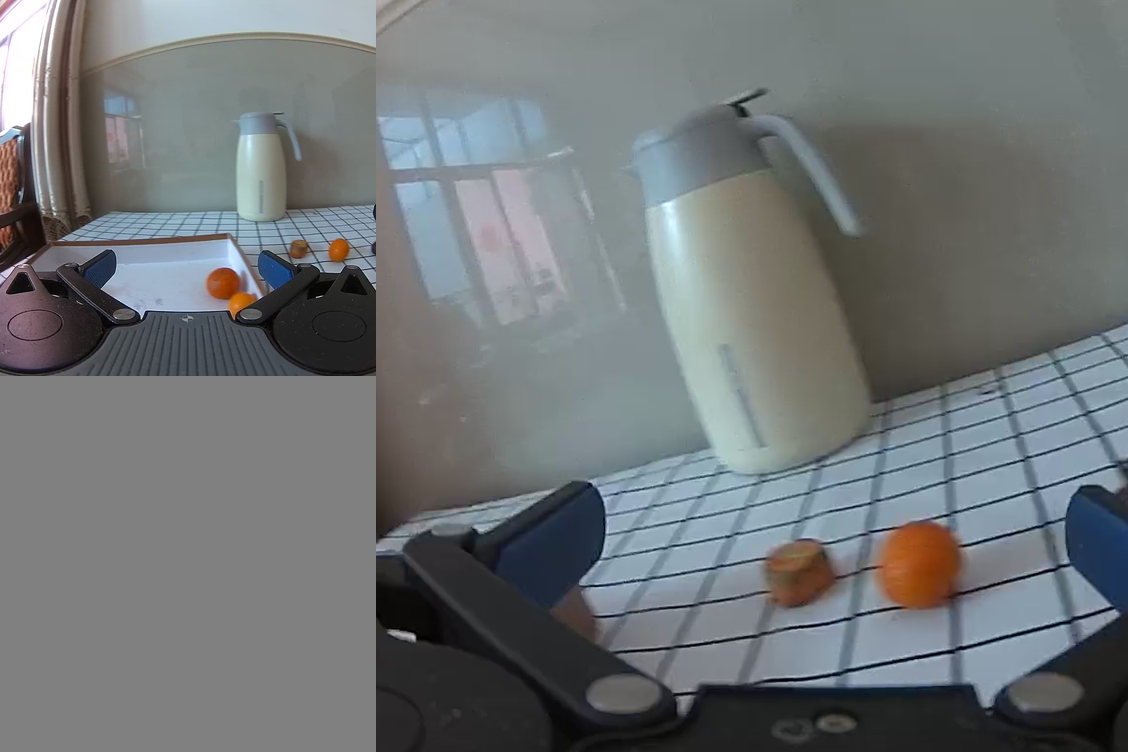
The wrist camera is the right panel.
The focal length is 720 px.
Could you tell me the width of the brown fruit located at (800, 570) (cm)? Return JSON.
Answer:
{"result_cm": 3.3}
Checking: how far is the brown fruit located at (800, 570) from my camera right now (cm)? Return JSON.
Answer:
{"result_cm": 32.1}
